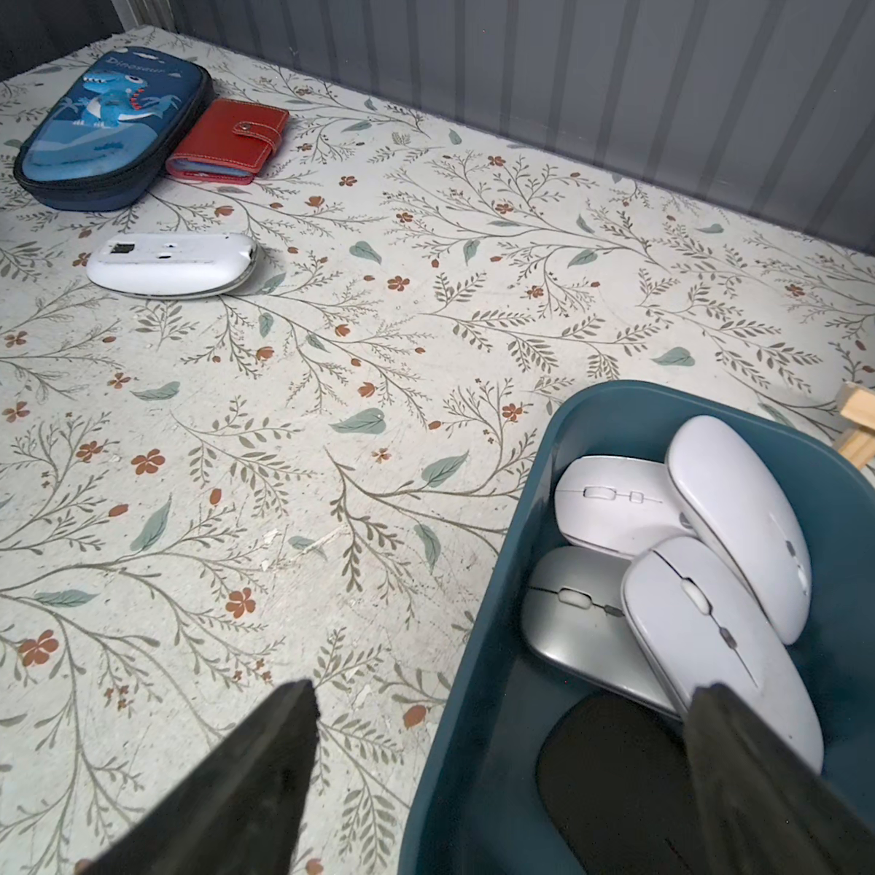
Q1. In the image, to move the storage box at (479, 822) to the slim white mouse at (702, 630), is the direction down or up?
A1. up

Q2. What's the sideways direction that gets the gripper clear of the slim white mouse at (702, 630)?
A2. left

Q3. Hey, can you tell me whether the storage box at (479, 822) is to the left of the gripper? Reply YES or NO.
A3. YES.

